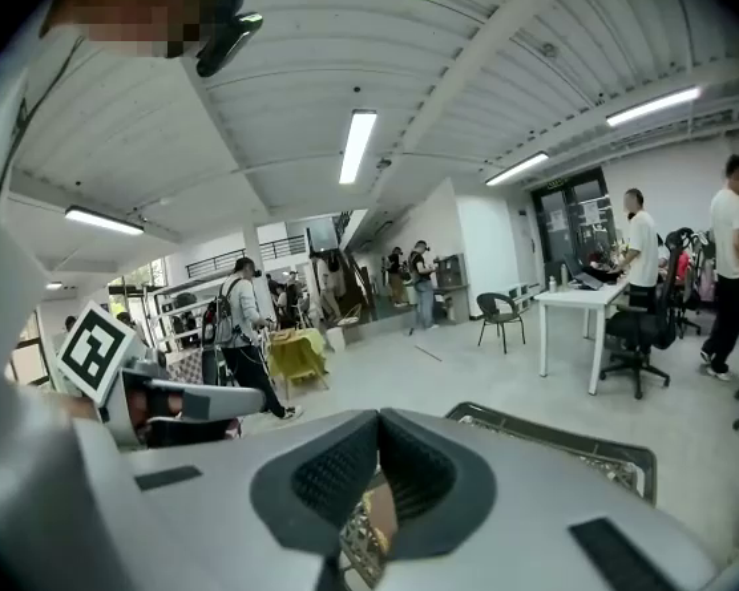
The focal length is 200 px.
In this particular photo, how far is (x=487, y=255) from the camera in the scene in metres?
3.54

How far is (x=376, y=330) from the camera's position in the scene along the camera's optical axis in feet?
13.23

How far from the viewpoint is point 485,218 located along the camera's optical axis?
3.54 m

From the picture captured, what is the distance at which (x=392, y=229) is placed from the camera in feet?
17.99

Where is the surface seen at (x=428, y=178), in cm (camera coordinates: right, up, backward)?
(110.9, 226.4, -347.2)

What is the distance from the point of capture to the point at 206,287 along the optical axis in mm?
3060

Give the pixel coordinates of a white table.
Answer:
(596, 298)

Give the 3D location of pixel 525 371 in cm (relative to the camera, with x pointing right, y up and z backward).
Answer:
(153.5, -72.8, -155.8)

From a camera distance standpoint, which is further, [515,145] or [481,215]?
[481,215]

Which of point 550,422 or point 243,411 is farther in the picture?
point 550,422

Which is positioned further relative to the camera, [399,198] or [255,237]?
[399,198]

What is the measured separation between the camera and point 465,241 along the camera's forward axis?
136.33 inches

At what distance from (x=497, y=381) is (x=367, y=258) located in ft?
14.38

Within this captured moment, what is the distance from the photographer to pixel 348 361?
2904mm

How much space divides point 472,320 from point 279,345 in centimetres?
329.9

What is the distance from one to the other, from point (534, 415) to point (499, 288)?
3.10m

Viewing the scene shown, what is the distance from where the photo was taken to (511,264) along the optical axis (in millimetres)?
3650

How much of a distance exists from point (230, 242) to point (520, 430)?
476.5 cm
